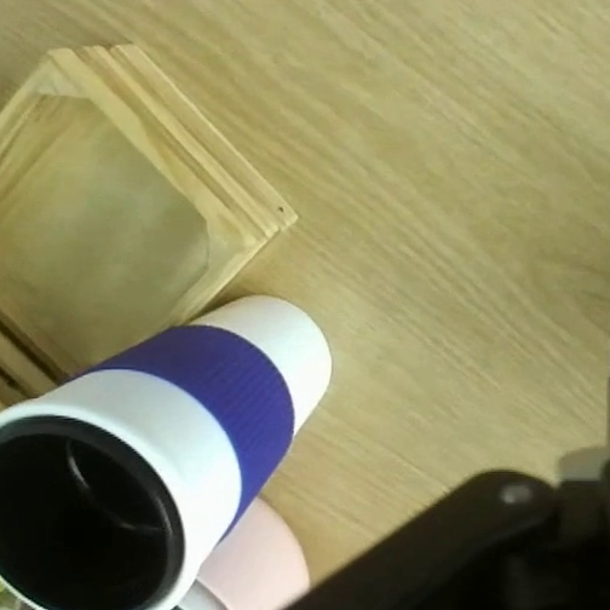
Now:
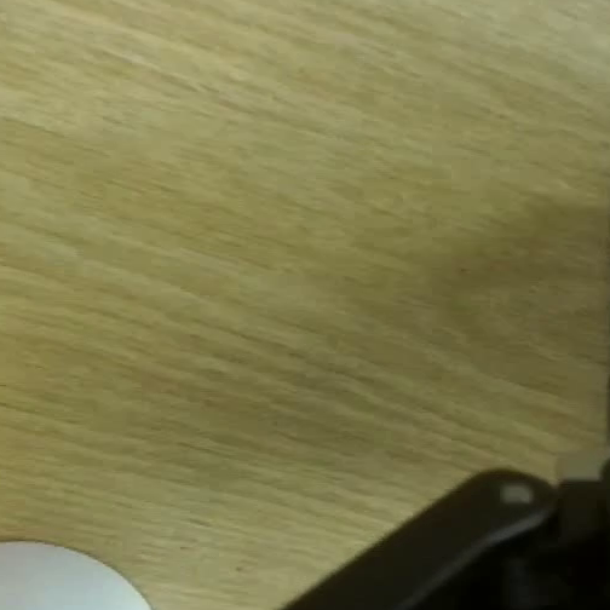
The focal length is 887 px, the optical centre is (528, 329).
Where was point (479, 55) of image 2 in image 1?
[585, 148]
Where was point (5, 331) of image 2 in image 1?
[322, 199]
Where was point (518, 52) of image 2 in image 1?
[605, 153]
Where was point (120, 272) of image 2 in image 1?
[382, 191]
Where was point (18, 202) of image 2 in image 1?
[352, 143]
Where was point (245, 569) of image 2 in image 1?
[381, 360]
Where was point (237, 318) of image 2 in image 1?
[426, 232]
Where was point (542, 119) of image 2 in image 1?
[606, 189]
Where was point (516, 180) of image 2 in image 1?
[583, 215]
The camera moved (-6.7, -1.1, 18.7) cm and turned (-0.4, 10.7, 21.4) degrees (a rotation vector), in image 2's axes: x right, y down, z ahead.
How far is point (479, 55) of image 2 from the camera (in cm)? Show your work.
In image 1: (585, 148)
Lens distortion: small
Without the rotation = (585, 148) rotated by (0.4, -10.7, -21.4) degrees = (350, 162)
Parallax in x = 350 - 479 = -129 px
Pixels from centre = 350 - 528 = -178 px
Depth = (focal length · move right - pixels from centre · move ahead) / parallax = (887 · (-6.7) - (-178) · 18.7) / (-129) = (-5942.9 - (-3328.6)) / (-129) = -2614.3 / (-129) = 20.3 cm
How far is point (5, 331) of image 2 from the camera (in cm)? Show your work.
In image 1: (322, 199)
Lens distortion: small
Without the rotation = (322, 199) rotated by (0.4, -10.7, -21.4) degrees = (103, 306)
Parallax in x = 103 - 5 = 98 px
Pixels from centre = 103 - 528 = -425 px
Depth = (focal length · move right - pixels from centre · move ahead) / parallax = (887 · (-6.7) - (-425) · 18.7) / 98 = (-5942.9 - (-7947.5)) / 98 = 2004.6 / 98 = 20.5 cm
